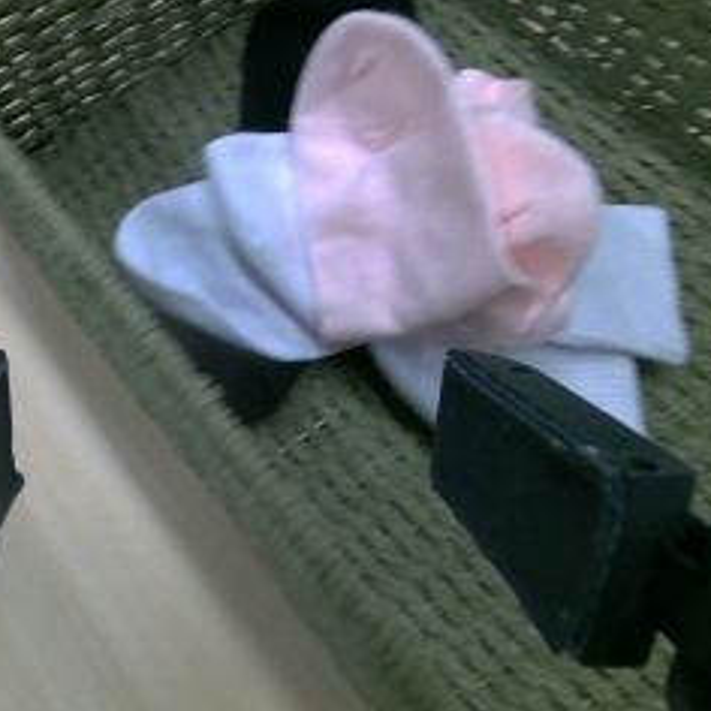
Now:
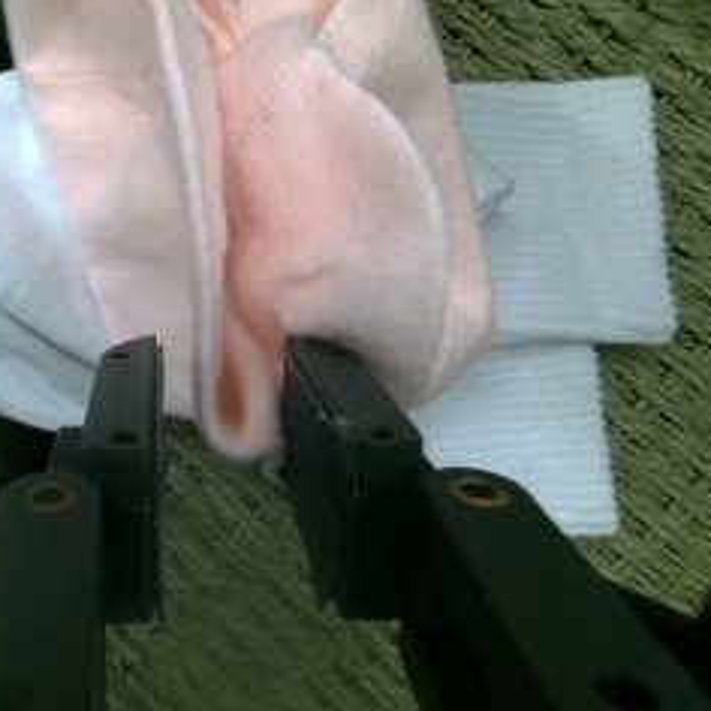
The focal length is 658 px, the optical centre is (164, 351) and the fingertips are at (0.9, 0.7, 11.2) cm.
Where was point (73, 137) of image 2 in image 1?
[318, 163]
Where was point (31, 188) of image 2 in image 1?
[283, 197]
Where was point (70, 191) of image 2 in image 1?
[310, 199]
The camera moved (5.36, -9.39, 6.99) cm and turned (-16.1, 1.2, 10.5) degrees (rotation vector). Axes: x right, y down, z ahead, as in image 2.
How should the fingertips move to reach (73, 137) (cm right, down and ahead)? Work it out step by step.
Same point in image 1: (318, 163)
Lens distortion: small
Without the rotation = (318, 163) rotated by (16.1, -1.2, -10.5) degrees = (264, -87)
Parallax in y = -87 - 137 = -224 px
Pixels from centre = -87 - 351 = -438 px
Depth = (focal length · move down - pixels from centre · move ahead) / parallax = (658 · (-9.39) - (-438) · 6.99) / (-224) = (-6178.62 - (-3061.62)) / (-224) = -3117 / (-224) = 13.9 cm
Right of the camera = (x - centre x) · depth / focal length = (73 - 164) · 13.9 / 658 = -1.9 cm
Down from the camera = (y - centre y) · depth / focal length = (137 - 351) · 13.9 / 658 = -4.5 cm
Offset = (right, down, depth) - fingertips = (-1.9, -4.5, 13.9) - (0.9, 0.7, 11.2) = (-2.8, -5.2, 2.7) cm
Between the fingers? no
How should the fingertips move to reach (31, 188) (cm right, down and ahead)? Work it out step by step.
Same point in image 1: (283, 197)
Lens distortion: small
Without the rotation = (283, 197) rotated by (16.1, -1.2, -10.5) degrees = (230, -37)
Parallax in y = -37 - 188 = -225 px
Pixels from centre = -37 - 351 = -388 px
Depth = (focal length · move down - pixels from centre · move ahead) / parallax = (658 · (-9.39) - (-388) · 6.99) / (-225) = (-6178.62 - (-2712.12)) / (-225) = -3466.5 / (-225) = 15.4 cm
Right of the camera = (x - centre x) · depth / focal length = (31 - 164) · 15.4 / 658 = -3.1 cm
Down from the camera = (y - centre y) · depth / focal length = (188 - 351) · 15.4 / 658 = -3.8 cm
Offset = (right, down, depth) - fingertips = (-3.1, -3.8, 15.4) - (0.9, 0.7, 11.2) = (-4.0, -4.5, 4.2) cm
Between the fingers? no
